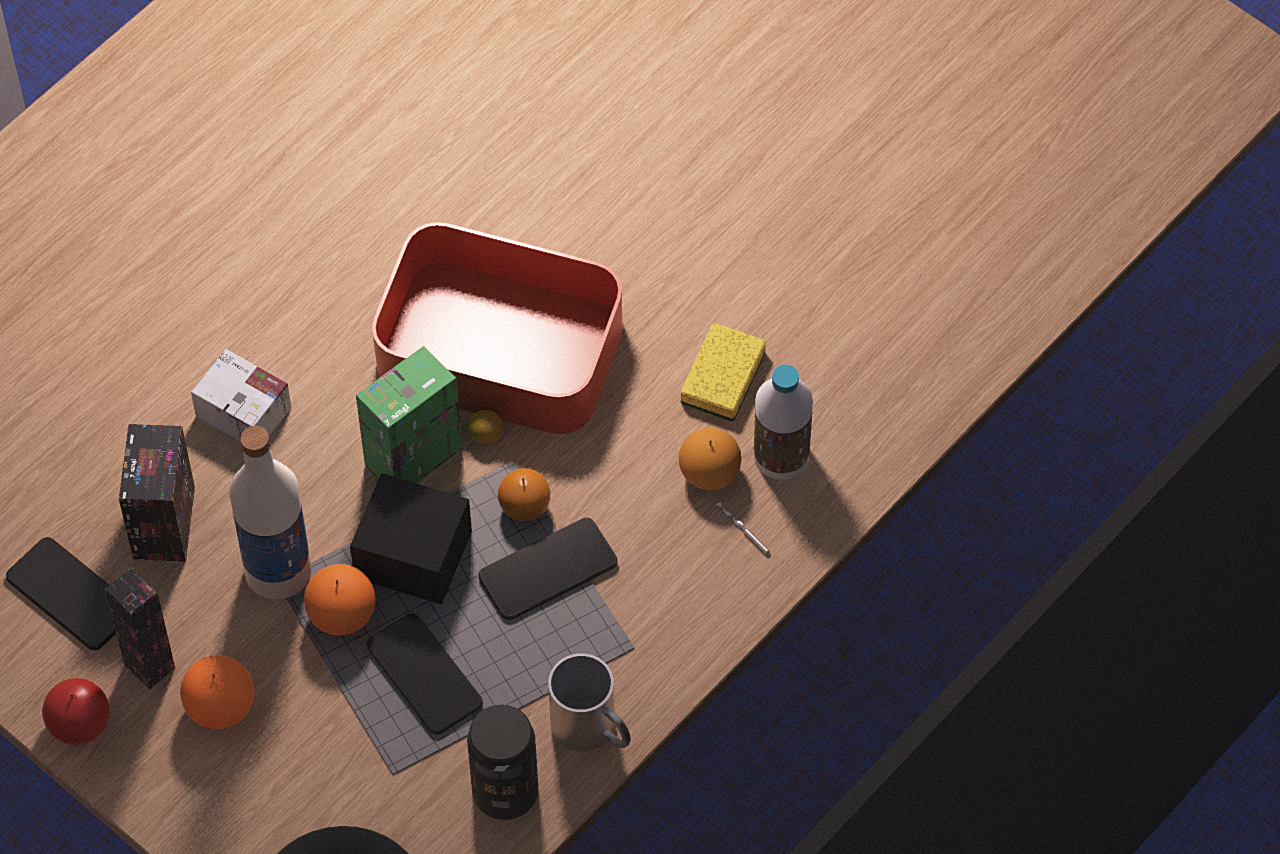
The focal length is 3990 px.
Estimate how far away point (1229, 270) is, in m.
5.620
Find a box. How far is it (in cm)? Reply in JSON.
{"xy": [240, 396], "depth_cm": 459.3}
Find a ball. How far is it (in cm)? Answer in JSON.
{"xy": [485, 426], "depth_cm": 459.2}
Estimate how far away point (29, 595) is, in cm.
451.8
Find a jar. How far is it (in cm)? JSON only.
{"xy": [503, 762], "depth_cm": 425.8}
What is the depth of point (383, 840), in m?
4.349
